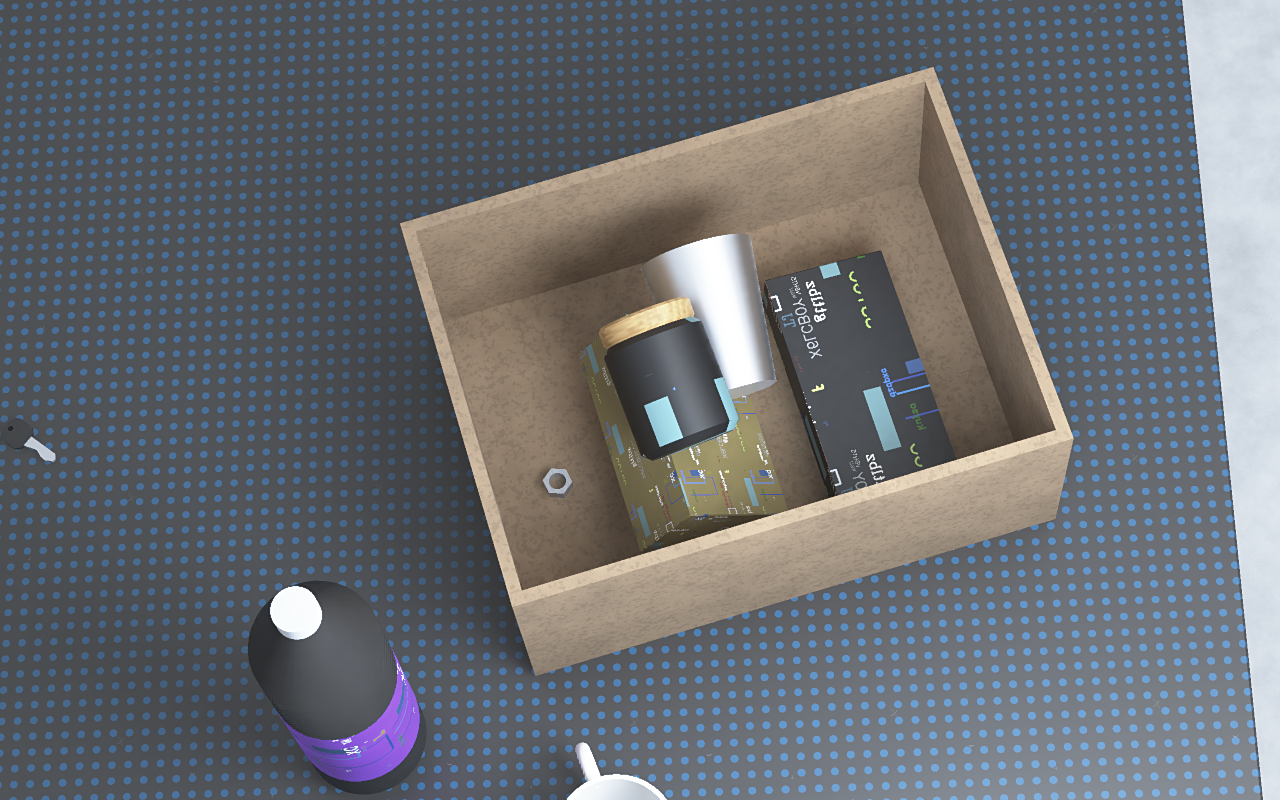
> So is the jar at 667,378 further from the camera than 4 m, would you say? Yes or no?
No
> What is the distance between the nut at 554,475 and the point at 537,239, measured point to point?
Roughly 0.18 m
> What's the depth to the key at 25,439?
Roughly 2.22 m
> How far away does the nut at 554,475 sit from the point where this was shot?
Roughly 2.18 m
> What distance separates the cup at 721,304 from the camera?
Roughly 2.07 m
